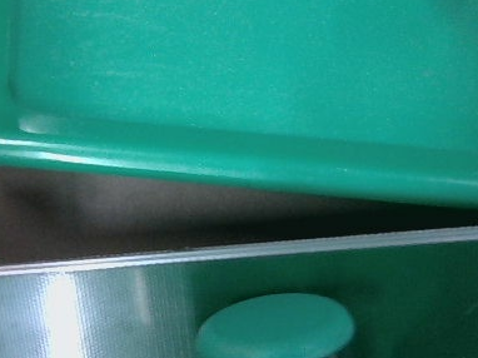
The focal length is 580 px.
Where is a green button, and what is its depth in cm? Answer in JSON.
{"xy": [269, 338], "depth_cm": 14.0}
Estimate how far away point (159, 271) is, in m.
0.163
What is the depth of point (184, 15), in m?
0.223
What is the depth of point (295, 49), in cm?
22.2
